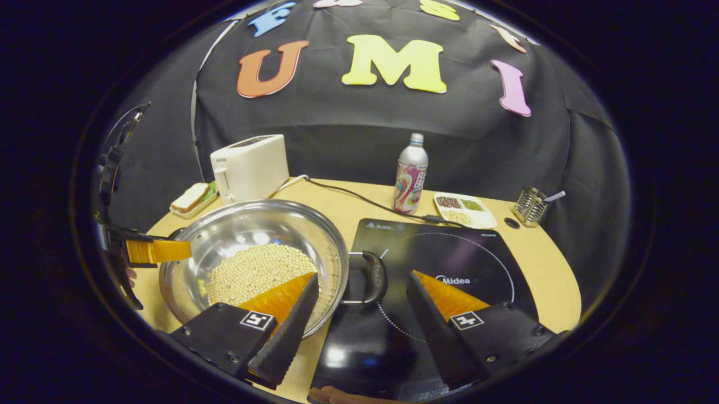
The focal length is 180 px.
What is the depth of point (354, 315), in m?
0.157
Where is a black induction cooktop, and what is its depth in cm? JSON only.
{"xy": [455, 252], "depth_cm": 23.8}
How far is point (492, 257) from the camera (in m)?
0.220
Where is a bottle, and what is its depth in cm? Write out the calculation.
Position in the image: (410, 175)
Endpoints: (396, 170), (425, 176)
Size in pixels = √((425 − 396)² + (176 − 170)²) = 30 px
Real size ≈ 6.3 cm
Depth = focal length × real size ÷ size in pixels = 180 × 6.3 ÷ 30 = 37.8 cm
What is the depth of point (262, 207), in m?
0.272
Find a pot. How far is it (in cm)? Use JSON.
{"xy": [253, 230], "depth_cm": 26.9}
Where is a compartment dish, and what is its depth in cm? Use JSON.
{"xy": [463, 209], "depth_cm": 41.4}
